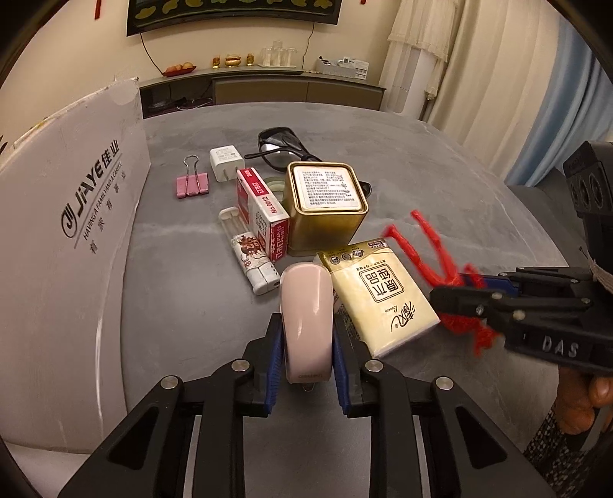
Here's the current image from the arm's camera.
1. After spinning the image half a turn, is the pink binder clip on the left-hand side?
no
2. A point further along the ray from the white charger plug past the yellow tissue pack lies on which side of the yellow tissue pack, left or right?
right
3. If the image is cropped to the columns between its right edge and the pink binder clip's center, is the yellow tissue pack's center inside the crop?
yes
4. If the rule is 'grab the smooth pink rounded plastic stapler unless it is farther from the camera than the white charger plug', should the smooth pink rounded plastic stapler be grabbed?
yes
